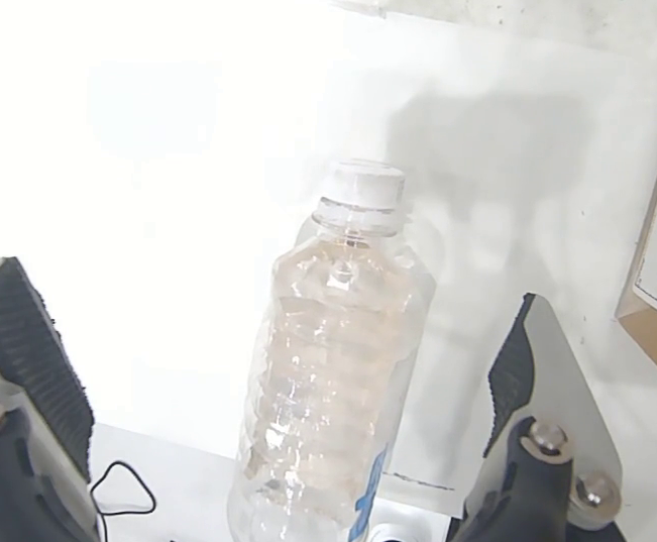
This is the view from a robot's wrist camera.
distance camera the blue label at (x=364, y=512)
20.3 centimeters

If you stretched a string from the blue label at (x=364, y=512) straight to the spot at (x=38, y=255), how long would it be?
20.7 centimeters

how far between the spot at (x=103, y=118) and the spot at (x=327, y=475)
18.5 centimeters

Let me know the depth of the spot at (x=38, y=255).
24.3 centimeters

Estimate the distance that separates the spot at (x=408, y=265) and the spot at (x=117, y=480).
120.6 centimeters

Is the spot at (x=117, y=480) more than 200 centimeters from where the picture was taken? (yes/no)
no

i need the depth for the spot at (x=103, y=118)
21.2 centimeters

